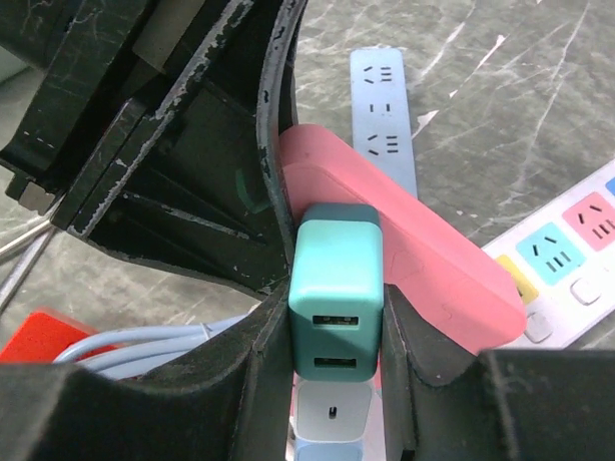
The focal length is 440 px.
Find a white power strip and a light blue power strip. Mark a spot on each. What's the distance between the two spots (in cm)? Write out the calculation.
White power strip: pixel (593, 246), depth ~ 28.3 cm
Light blue power strip: pixel (378, 82), depth ~ 34.7 cm
Difference across the image ~ 18.9 cm
Depth difference = 34.7 - 28.3 = 6.4 cm
Total distance = sqrt(difference across the image**2 + depth difference**2) = sqrt(18.9**2 + 6.4**2) = 20.0 cm
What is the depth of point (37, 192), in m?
0.111
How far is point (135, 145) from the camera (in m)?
0.107
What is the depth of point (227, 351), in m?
0.086
